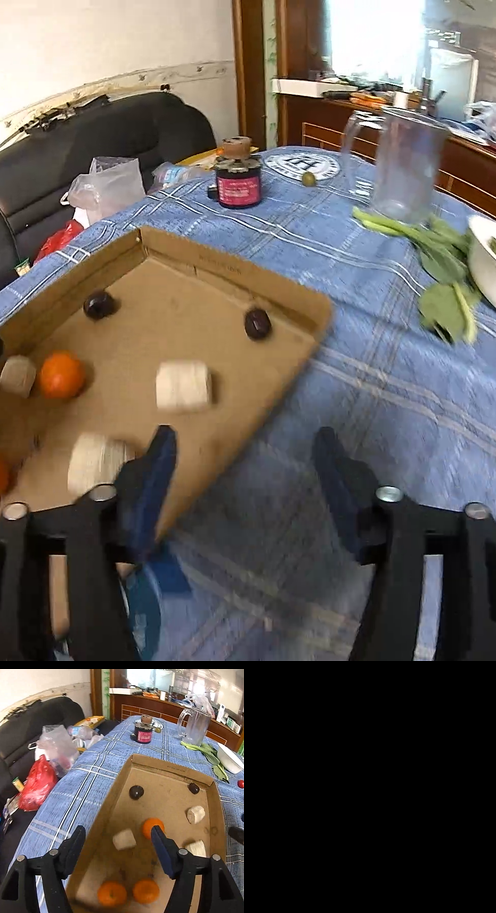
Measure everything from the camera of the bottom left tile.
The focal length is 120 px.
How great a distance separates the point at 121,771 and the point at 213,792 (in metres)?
0.205

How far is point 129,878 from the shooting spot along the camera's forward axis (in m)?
0.135

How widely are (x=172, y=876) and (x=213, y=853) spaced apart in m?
0.161

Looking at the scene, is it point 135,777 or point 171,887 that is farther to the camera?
point 135,777

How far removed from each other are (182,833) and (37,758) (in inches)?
35.01

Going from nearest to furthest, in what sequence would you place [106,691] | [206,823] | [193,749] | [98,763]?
[206,823] → [98,763] → [193,749] → [106,691]

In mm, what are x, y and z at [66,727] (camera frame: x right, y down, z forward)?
(-483, -566, 888)

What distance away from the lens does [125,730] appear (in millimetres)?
399

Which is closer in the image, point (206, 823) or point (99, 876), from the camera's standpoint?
point (99, 876)

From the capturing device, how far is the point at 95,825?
155mm

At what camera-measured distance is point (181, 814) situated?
20.3cm

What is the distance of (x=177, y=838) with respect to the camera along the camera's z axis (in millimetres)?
174

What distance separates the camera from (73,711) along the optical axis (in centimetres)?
90.6

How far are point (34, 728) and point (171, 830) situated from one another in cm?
102.7

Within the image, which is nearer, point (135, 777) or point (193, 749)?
point (135, 777)

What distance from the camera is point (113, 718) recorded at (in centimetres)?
110.6

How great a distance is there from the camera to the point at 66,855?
0.221 ft

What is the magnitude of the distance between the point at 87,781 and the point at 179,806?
0.610 ft

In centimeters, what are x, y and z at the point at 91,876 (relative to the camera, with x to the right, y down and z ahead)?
(-4.2, 11.8, 13.5)

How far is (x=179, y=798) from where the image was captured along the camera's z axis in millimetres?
228

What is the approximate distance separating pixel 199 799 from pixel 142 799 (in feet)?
0.429

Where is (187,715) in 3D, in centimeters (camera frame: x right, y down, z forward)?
(49.3, -57.2, 69.3)

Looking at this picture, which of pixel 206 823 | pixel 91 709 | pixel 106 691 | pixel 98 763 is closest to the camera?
pixel 206 823
